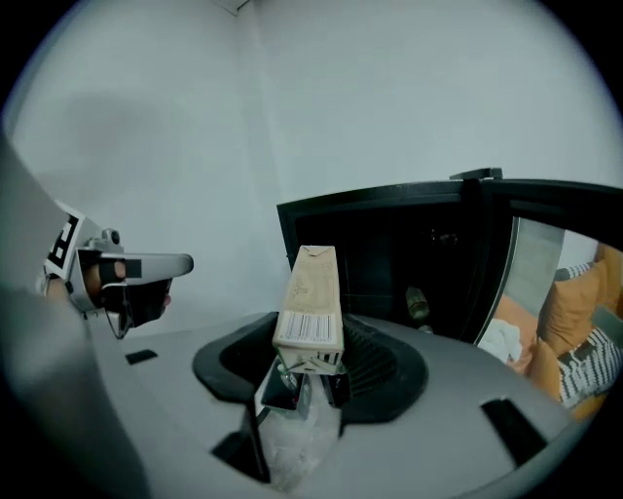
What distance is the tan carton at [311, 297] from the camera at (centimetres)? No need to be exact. The camera sees the tan carton at [311, 297] at a depth of 10 centimetres.
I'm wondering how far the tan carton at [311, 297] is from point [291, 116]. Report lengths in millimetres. Measured in 3D, the distance from point [291, 116] to the tan carton at [311, 297] is 733 millimetres.
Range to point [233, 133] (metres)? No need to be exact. The depth of point [233, 133] is 0.53 metres.
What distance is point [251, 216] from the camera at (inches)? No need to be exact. Point [251, 216] appears at a camera distance of 25 inches.
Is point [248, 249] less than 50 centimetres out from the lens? Nope
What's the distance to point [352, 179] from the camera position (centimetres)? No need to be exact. The estimated depth of point [352, 179] from the camera is 53 centimetres.
